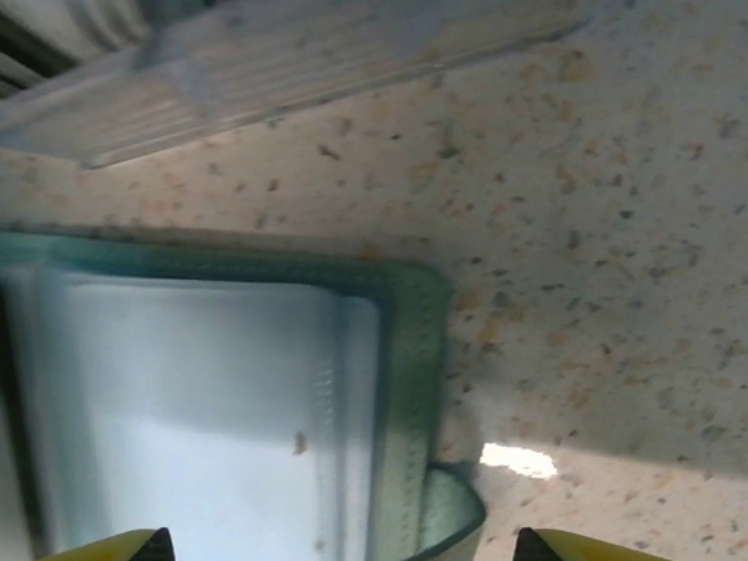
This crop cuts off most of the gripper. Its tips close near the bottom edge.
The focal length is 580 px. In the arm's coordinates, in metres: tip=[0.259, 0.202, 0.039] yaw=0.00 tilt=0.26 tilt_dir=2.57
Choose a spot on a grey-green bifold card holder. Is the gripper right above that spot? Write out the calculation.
Grey-green bifold card holder: pixel (234, 399)
Where the gripper would land: (369, 484)
Offset right in the picture ≈ -0.026 m
Offset up in the picture ≈ 0.017 m
Picture right, in the arm's axes = (cos(yaw), sin(yaw)) = (cos(0.00), sin(0.00)) = (1.000, 0.000)
Picture up, in the arm's axes = (-sin(yaw), cos(yaw)) = (0.000, 1.000)
Move = offset right × picture right + offset up × picture up = -0.026 × (1.000, 0.000) + 0.017 × (0.000, 1.000) = (-0.026, 0.017) m
Target = tip + move = (0.259, 0.202) + (-0.026, 0.017) = (0.233, 0.219) m
Distance to move = √((-0.026)² + 0.017²) = 0.031 m
Lined up (within 0.02 m)? 0.031 ≥ 0.02, so no
